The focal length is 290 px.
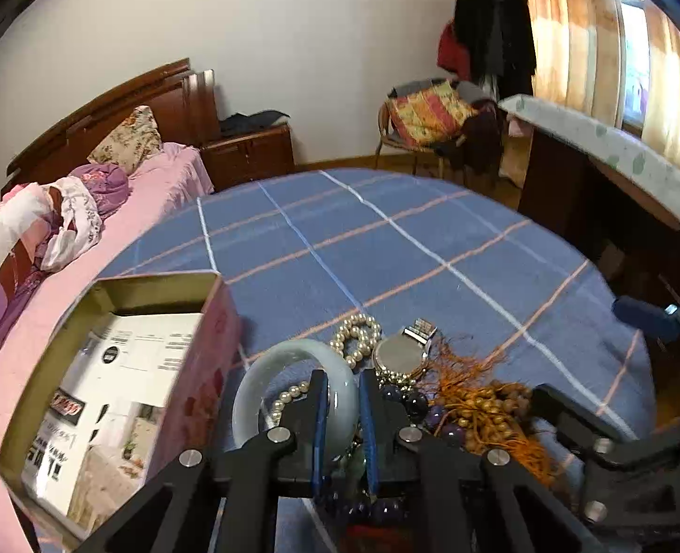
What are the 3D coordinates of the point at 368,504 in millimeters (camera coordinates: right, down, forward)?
(11, 87, 86)

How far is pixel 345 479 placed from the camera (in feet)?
0.315

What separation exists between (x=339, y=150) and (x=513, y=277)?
210.3 centimetres

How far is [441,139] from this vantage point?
1220 millimetres

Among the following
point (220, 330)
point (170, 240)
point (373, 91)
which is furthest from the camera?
point (373, 91)

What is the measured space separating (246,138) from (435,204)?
4.919 feet

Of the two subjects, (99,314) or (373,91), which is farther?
(373,91)

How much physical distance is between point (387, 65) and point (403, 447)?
234.8 centimetres

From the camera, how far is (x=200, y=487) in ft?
0.165

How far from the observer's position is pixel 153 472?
0.082 metres

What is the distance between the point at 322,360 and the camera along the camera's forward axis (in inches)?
4.78

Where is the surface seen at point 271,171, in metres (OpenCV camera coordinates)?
(-0.408, -0.633, 1.627)

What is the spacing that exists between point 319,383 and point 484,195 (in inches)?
79.69

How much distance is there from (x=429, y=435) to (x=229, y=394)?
0.135m

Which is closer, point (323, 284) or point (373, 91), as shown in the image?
point (323, 284)

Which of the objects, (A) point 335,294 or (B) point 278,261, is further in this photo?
(B) point 278,261

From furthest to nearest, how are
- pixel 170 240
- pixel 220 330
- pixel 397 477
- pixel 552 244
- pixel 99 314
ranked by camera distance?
1. pixel 170 240
2. pixel 552 244
3. pixel 99 314
4. pixel 220 330
5. pixel 397 477

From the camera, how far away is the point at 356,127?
200.0cm

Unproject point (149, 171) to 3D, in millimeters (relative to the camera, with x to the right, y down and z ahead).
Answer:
(-997, -579, 1218)

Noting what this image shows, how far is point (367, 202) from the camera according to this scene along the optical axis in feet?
1.102

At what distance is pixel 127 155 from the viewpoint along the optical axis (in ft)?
3.839

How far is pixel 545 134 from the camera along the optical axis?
0.834 metres

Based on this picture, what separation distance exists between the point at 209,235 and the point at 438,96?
148.4 cm
